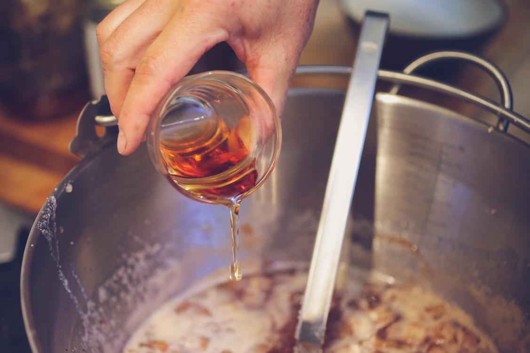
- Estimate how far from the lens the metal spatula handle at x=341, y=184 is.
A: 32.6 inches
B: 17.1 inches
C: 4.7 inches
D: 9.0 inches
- B
